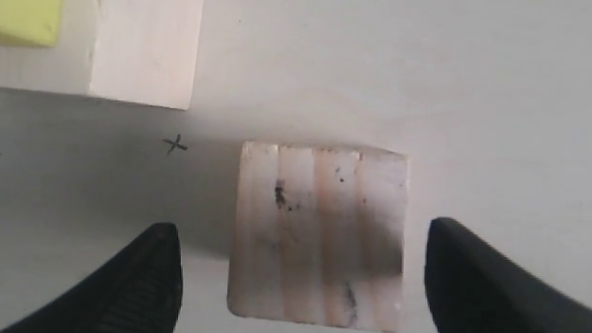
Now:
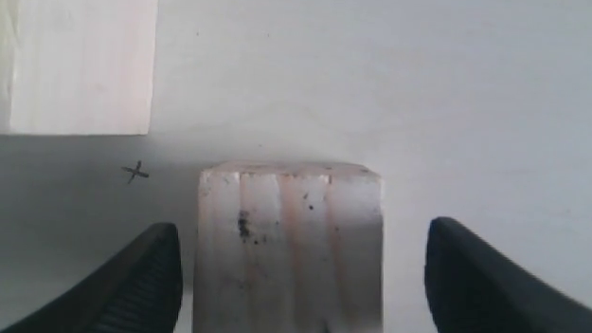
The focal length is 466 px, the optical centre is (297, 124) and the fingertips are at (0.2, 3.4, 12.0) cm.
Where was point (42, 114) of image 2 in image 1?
[113, 81]
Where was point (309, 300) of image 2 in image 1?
[335, 263]
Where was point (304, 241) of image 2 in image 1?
[333, 210]
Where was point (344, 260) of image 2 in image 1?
[369, 229]
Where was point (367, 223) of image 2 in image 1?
[393, 197]
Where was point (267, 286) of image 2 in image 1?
[297, 248]
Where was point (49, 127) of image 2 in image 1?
[117, 93]
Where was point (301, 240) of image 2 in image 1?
[331, 208]
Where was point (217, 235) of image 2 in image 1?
[255, 200]
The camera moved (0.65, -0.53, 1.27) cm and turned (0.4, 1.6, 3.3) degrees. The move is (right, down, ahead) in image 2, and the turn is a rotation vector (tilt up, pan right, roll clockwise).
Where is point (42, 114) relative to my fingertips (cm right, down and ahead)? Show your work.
Same point in image 1: (113, 81)
Lens distortion: small
Corrected for the turn = (113, 81) rotated by (-0.4, -1.6, -3.3) degrees = (96, 95)
Disparity in x = 96 − 42 = 54 px
Pixels from centre = 96 − 297 = -201 px
Depth = (focal length × move right − pixels from centre × move ahead) ÷ disparity = (466 × 0.65 − (-201) × 1.27) ÷ 54 = (302.9 − (-255.27)) ÷ 54 = 558.17 ÷ 54 = 10.3 cm
Right of the camera = (x − centre x) × depth ÷ focal length = (42 − 297) × 10.3 ÷ 466 = -5.6 cm
Down from the camera = (y − centre y) × depth ÷ focal length = (114 − 124) × 10.3 ÷ 466 = -0.2 cm
Offset = (right, down, depth) − fingertips = (-5.6, -0.2, 10.3) − (0.2, 3.4, 12.0) = (-5.8, -3.6, -1.7) cm
Would closing now pinch that exact spot? no
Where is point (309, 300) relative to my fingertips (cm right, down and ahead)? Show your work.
Same point in image 1: (335, 263)
Lens distortion: small
Corrected for the turn = (335, 263) rotated by (-0.4, -1.6, -3.3) degrees = (330, 264)
Disparity in y = 264 − 300 = -36 px
Pixels from centre = 264 − 124 = 140 px
Depth = (focal length × move down − pixels from centre × move ahead) ÷ disparity = (466 × (-0.53) − 140 × 1.27) ÷ (-36) = (-246.98 − 177.8) ÷ (-36) = -424.78 ÷ (-36) = 11.8 cm
Right of the camera = (x − centre x) × depth ÷ focal length = (309 − 297) × 11.8 ÷ 466 = 0.3 cm
Down from the camera = (y − centre y) × depth ÷ focal length = (300 − 124) × 11.8 ÷ 466 = 4.5 cm
Offset = (right, down, depth) − fingertips = (0.3, 4.5, 11.8) − (0.2, 3.4, 12.0) = (0.1, 1.1, -0.2) cm
Would closing now pinch that exact spot? yes
